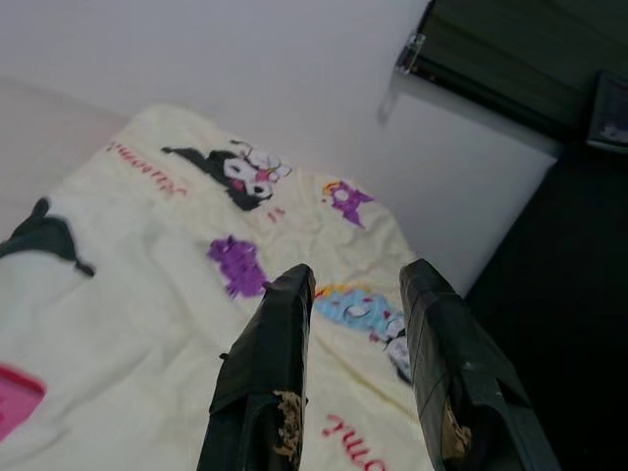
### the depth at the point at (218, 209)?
About 61.3 centimeters.

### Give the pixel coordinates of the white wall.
(197, 59)

